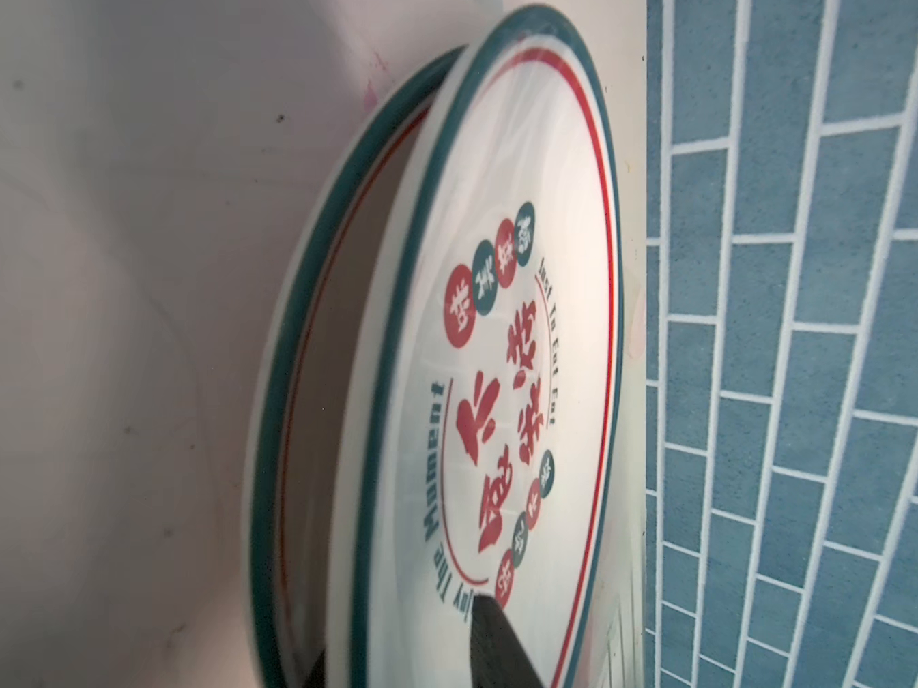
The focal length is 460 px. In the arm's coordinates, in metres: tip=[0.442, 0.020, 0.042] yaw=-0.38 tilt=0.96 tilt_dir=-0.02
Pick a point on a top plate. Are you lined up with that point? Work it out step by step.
Top plate: at (519, 367)
Spot straight below the gripper: (318, 567)
Gap right in the image ≈ 0.085 m
Gap up in the image ≈ 0.033 m
Image right, in the arm's axes = (cos(yaw), sin(yaw)) = (cos(-0.38), sin(-0.38)) = (0.929, -0.371)
Image up, in the arm's axes = (-sin(yaw), cos(yaw)) = (0.371, 0.929)
Move = gap right * image right + gap up * image up = 0.085 * (0.929, -0.371) + 0.033 * (0.371, 0.929) = (0.091, -0.001) m
Target = tip + move = (0.442, 0.020) + (0.091, -0.001) = (0.533, 0.019) m
Length of the move = sqrt(0.091^2 + (-0.001)^2) = 0.091 m
Lined up (within 0.02 m)? 0.091 >= 0.02, so no
